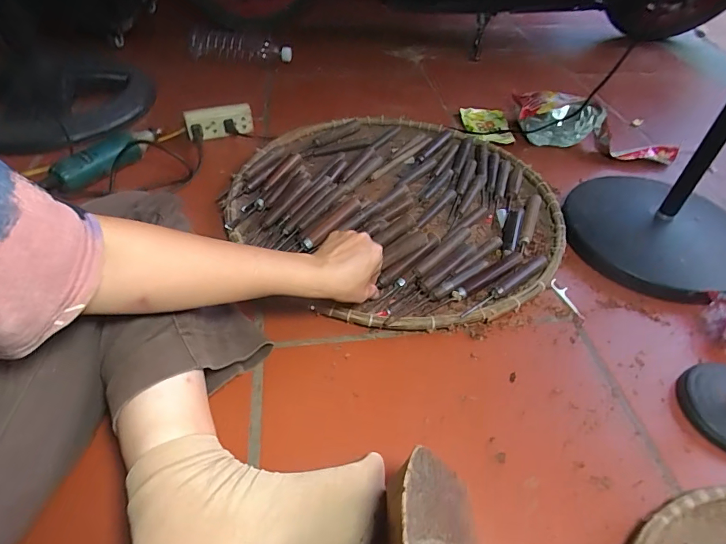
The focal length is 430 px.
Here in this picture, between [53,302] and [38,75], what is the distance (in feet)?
2.60

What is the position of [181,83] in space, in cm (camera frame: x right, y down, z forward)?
(-58.2, -60.4, 136.7)

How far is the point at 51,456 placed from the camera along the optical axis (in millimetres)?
372

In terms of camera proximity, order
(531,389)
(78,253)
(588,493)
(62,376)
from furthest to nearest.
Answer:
(531,389)
(588,493)
(62,376)
(78,253)

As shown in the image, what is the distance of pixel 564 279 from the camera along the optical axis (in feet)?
2.03

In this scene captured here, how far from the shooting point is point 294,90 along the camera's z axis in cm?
110.3

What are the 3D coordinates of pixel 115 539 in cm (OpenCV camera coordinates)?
(-22.4, 24.2, 38.7)

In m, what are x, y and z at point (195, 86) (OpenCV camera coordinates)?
(-0.528, -0.585, 1.347)

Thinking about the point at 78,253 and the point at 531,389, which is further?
the point at 531,389

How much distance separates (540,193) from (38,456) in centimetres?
75.3

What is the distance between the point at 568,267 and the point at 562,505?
0.34 meters

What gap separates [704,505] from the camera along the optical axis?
398 millimetres

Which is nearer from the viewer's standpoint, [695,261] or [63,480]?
[63,480]

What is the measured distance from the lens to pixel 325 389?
0.49 meters

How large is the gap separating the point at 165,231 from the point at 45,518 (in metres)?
0.28

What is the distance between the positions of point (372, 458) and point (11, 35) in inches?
38.63

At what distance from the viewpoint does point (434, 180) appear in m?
0.77

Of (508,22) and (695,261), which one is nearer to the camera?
(695,261)

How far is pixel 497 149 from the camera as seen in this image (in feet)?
2.75

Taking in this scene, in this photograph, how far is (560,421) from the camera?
46.6 cm

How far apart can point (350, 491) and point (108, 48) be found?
4.229 ft

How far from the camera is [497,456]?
1.441 ft

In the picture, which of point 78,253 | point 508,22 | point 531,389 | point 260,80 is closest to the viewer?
point 78,253
